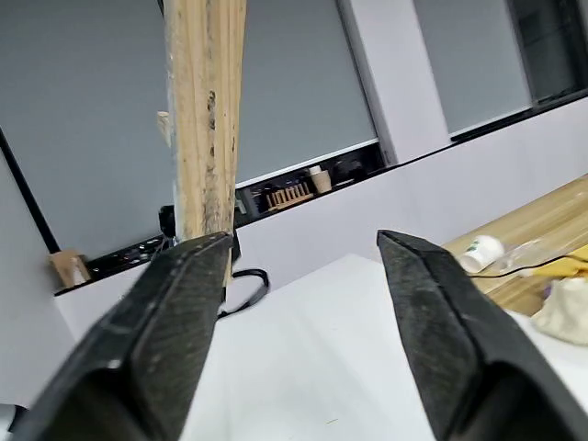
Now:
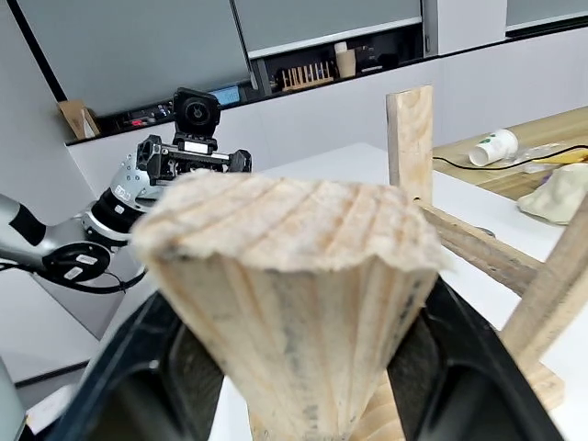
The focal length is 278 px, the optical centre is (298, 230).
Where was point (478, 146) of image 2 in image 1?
[467, 255]
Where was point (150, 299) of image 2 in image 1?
on the gripper
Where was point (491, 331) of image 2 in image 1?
on the gripper
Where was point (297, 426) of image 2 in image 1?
out of view
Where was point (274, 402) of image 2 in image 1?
out of view
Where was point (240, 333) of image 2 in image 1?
out of view
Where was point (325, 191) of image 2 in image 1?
moved
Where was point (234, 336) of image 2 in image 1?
out of view
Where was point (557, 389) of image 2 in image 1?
out of view
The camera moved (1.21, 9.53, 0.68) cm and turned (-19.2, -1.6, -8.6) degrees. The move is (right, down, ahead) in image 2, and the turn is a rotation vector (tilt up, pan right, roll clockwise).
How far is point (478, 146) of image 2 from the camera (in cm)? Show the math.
Match in image 1: (467, 255)
Lens distortion: small
Without the rotation = (467, 255) rotated by (19.2, 1.6, 8.6) degrees = (481, 187)
Shift in y = 187 - 146 = 41 px
Pixels from centre = 187 - 230 = -43 px
Depth = (focal length * move down - pixels from centre * move ahead) / shift = (278 * 9.53 - (-43) * 0.68) / 41 = (2649.34 - (-29.24)) / 41 = 2678.58 / 41 = 65.3 cm
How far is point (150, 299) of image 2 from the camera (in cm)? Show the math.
Match in image 1: it moves with the camera, so can't triangulate
Depth ~ 6.4 cm
